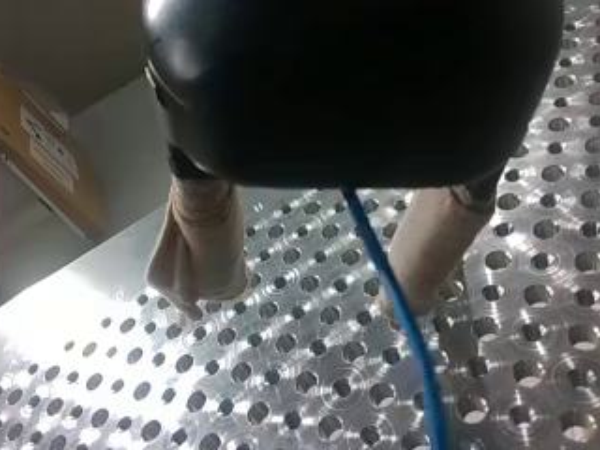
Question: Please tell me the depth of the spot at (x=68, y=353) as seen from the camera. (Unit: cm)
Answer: 26.1 cm

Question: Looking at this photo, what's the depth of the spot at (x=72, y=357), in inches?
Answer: 10.1 in

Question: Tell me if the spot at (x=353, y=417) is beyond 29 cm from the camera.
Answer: No

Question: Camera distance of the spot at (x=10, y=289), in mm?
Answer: 1440 mm

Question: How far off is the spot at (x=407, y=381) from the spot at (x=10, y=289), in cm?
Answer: 147.9 cm

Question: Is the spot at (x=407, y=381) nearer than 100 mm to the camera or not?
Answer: No

